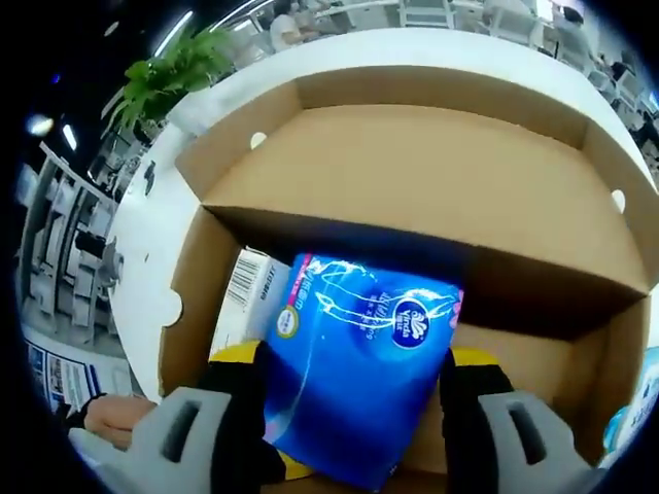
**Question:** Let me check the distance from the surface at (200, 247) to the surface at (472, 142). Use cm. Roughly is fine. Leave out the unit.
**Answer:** 19

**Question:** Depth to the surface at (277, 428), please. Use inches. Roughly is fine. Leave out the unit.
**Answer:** 4

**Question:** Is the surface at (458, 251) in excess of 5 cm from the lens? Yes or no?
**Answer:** yes

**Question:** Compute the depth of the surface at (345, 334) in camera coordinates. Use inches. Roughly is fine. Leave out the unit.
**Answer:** 4

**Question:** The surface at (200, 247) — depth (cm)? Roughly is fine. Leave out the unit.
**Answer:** 13

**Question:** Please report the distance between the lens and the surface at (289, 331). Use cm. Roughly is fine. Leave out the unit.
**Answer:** 11

